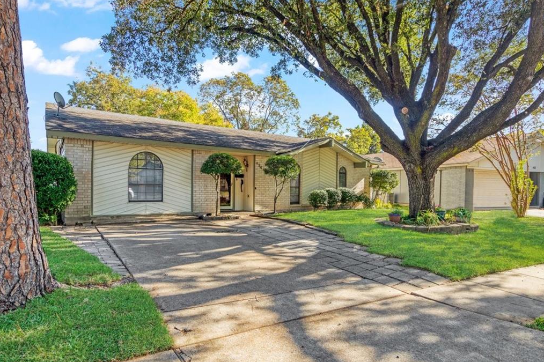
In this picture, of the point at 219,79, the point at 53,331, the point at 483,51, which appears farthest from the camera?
the point at 219,79

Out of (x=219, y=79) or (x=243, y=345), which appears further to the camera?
(x=219, y=79)

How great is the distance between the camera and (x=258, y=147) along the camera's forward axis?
46.6 ft

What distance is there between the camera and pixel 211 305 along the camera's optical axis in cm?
363

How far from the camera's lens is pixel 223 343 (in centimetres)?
279

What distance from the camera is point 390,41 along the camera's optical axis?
32.4 ft

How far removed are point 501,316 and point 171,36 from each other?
443 inches

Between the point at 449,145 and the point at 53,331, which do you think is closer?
the point at 53,331

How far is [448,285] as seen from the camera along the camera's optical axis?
461 cm

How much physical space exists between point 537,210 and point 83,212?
82.2 ft

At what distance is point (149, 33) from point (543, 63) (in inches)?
509

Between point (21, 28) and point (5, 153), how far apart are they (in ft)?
5.33

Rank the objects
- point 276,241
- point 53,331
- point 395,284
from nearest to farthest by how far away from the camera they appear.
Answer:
point 53,331, point 395,284, point 276,241

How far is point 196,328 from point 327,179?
1408 cm

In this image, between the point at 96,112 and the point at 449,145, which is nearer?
the point at 449,145

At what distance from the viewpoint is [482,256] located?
615 cm

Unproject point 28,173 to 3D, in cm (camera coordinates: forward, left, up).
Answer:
(333, 269, 8)

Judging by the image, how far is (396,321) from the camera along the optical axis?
334 centimetres

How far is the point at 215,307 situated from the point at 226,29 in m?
9.19

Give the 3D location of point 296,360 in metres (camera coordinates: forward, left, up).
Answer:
(2.56, -0.21, -1.52)

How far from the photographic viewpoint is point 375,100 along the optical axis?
13.4 meters

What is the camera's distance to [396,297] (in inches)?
161

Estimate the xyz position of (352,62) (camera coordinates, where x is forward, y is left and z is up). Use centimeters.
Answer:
(1011, -268, 396)
